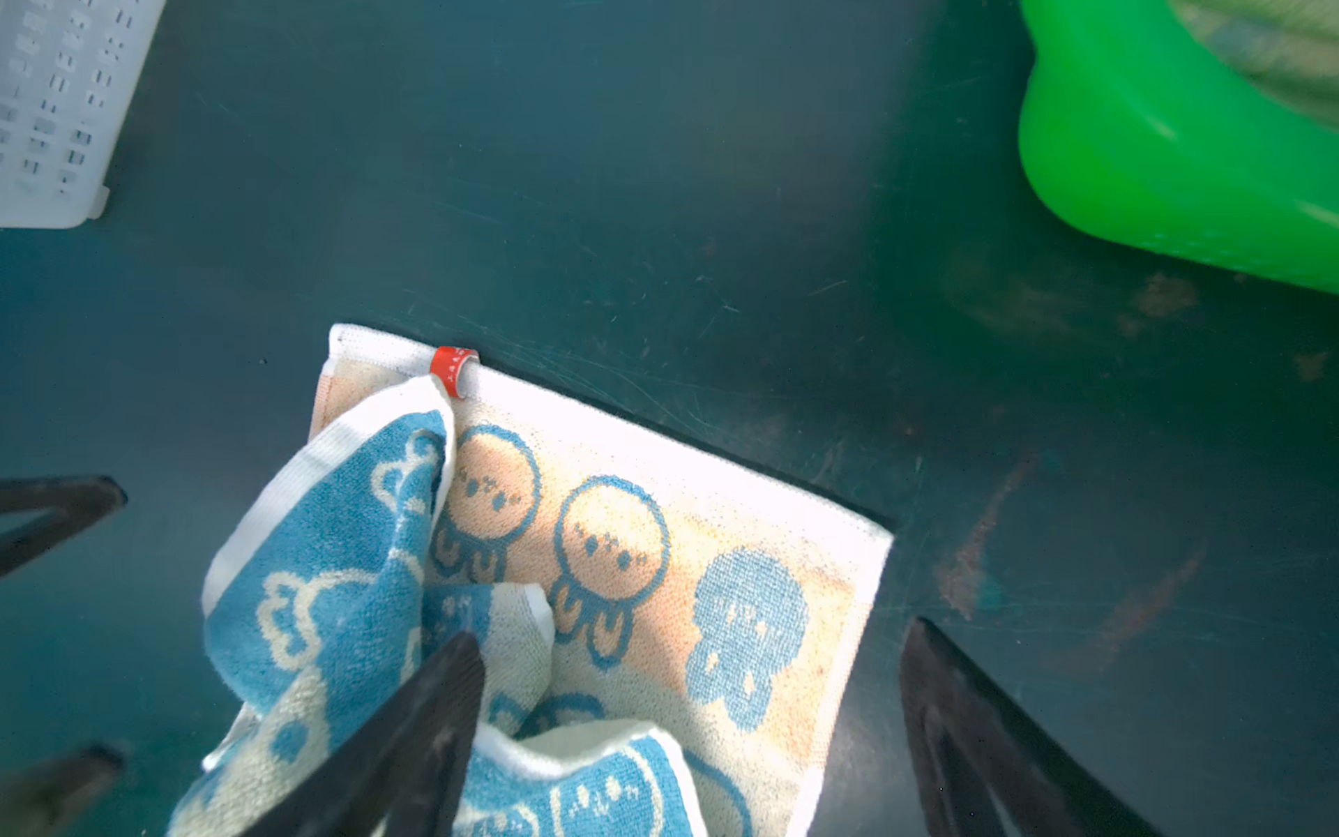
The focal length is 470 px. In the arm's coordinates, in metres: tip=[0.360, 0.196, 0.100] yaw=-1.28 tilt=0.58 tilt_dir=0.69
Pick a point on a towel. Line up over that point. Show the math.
Towel: pixel (704, 573)
Going straight down, the gripper lands at: (724, 543)
Error right in the image ≈ -0.008 m
Error up in the image ≈ -0.011 m
Image right, in the arm's axes = (cos(yaw), sin(yaw)) = (cos(-1.28), sin(-1.28)) = (0.287, -0.958)
Image up, in the arm's axes = (-sin(yaw), cos(yaw)) = (0.958, 0.287)
Move = error right × image right + error up × image up = -0.008 × (0.287, -0.958) + (-0.011) × (0.958, 0.287) = (-0.013, 0.005) m
Goal = tip + move = (0.360, 0.196) + (-0.013, 0.005) = (0.347, 0.201) m
Length of the move = √((-0.013)² + 0.005²) = 0.014 m
Lined up before the move (within 0.02 m)? 0.014 < 0.02, so yes
